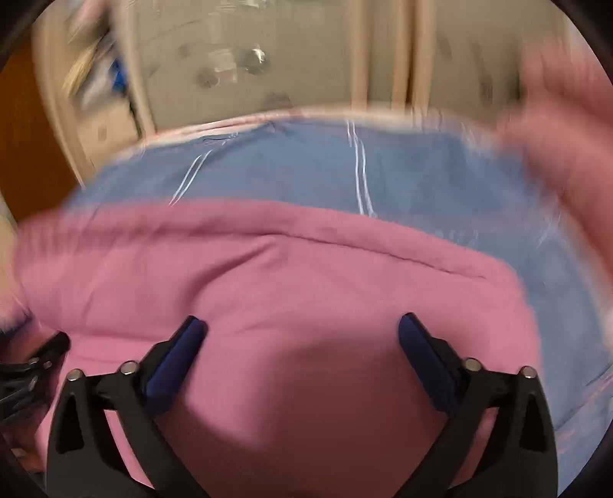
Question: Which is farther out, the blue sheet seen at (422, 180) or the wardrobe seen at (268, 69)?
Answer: wardrobe

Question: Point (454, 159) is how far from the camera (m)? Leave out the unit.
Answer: 0.430

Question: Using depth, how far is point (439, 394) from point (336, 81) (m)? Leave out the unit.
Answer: 0.851

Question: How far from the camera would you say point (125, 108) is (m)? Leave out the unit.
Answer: 0.673

